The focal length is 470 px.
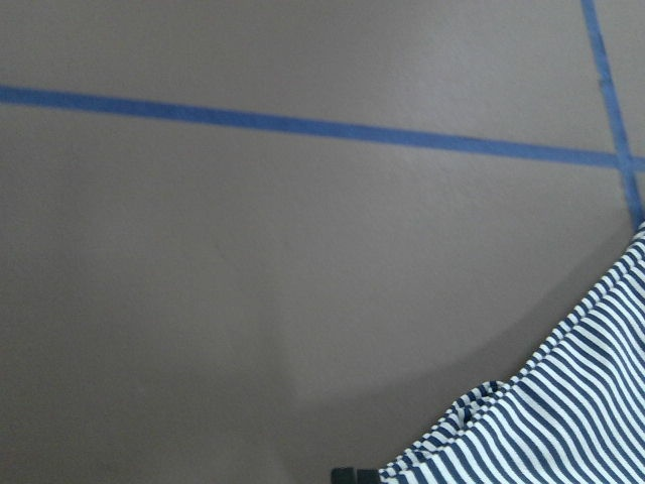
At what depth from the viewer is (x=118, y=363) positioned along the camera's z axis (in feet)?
0.68

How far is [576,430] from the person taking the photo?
0.753 feet

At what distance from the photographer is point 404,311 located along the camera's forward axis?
23.5cm

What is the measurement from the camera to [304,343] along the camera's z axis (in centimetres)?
22.2

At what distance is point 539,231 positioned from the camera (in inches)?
10.35

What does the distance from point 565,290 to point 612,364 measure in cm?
4.3

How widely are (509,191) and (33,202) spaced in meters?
0.25

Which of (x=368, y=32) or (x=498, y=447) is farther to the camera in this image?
(x=368, y=32)

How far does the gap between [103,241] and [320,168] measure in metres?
0.12

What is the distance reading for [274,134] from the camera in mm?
256

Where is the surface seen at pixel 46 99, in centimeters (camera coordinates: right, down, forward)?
(-14.4, -7.6, 24.4)

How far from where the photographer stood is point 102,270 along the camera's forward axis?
0.22 m

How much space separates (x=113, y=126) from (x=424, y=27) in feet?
0.64

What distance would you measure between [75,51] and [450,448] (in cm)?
28.0

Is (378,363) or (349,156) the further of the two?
(349,156)

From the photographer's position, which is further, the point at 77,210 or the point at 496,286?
the point at 496,286

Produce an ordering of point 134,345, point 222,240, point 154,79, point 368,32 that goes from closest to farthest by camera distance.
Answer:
point 134,345
point 222,240
point 154,79
point 368,32

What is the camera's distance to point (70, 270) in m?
0.22

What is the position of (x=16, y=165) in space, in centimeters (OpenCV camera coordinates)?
(-15.2, -3.9, 23.2)

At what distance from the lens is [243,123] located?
256 mm

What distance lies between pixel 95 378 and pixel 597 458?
24.2 cm

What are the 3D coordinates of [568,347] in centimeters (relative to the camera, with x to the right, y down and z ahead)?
(12.7, 5.3, 24.2)

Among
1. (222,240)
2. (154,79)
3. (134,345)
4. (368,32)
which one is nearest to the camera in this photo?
(134,345)
